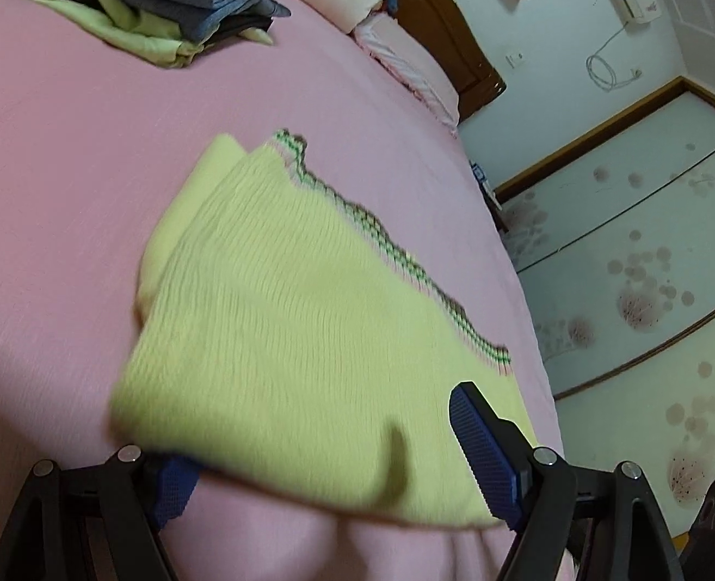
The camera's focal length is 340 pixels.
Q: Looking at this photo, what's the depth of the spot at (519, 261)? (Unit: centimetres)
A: Around 162.6 centimetres
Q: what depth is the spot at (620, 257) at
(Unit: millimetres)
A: Around 1158 millimetres
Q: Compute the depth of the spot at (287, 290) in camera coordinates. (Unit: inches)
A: Around 5.1 inches
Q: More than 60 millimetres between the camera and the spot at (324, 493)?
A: Yes
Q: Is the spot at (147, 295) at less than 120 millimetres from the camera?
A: Yes
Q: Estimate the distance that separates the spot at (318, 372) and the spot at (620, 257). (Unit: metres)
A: Around 1.598 metres
